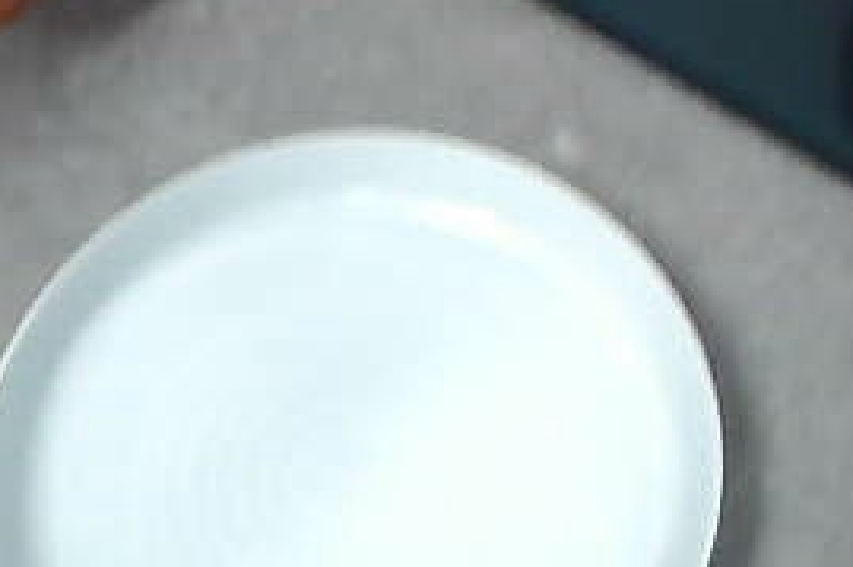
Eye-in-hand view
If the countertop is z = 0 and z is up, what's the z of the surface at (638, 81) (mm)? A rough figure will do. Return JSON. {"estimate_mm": 0}
